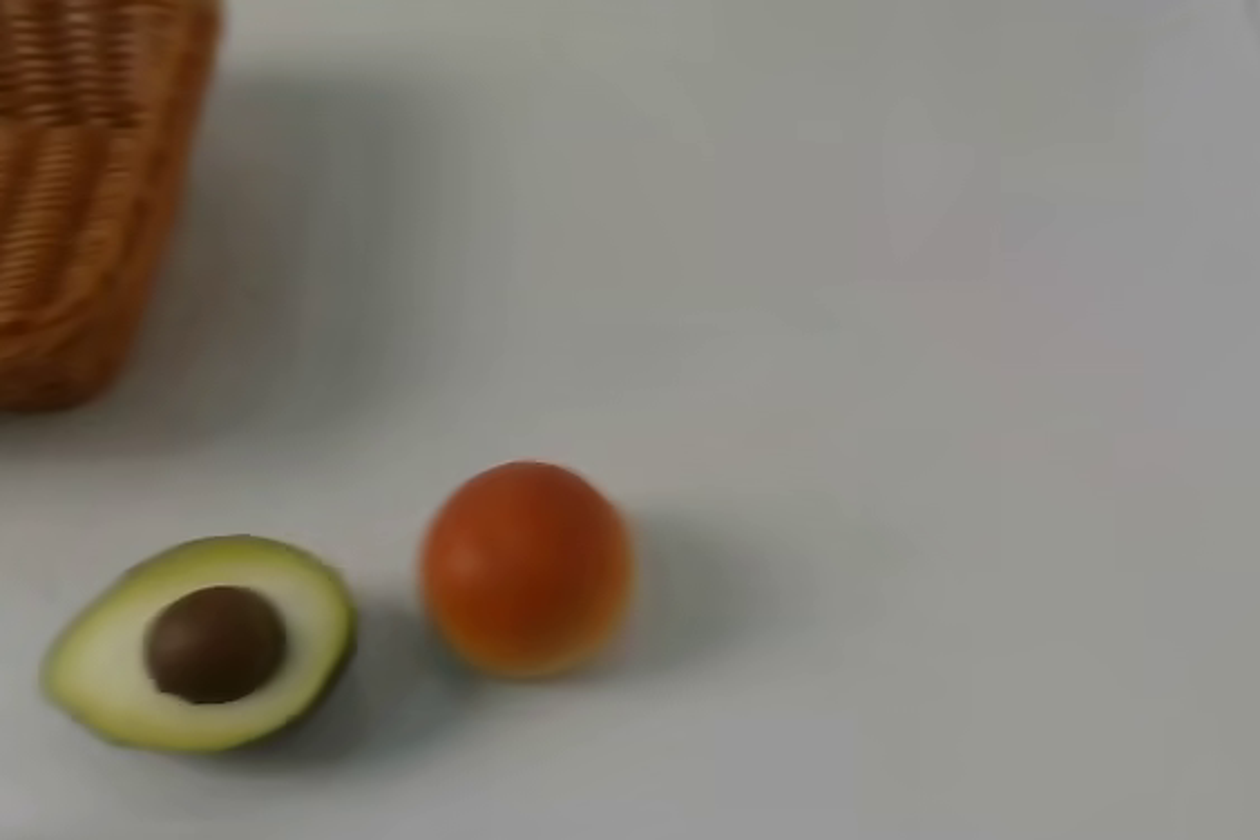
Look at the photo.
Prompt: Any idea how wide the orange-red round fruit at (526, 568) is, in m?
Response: 0.066

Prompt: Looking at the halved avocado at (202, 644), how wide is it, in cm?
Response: 8.5

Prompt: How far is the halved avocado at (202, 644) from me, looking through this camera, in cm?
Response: 38.2

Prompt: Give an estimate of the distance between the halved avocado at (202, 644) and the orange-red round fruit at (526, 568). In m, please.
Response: 0.093

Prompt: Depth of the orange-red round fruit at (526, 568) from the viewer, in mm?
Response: 389

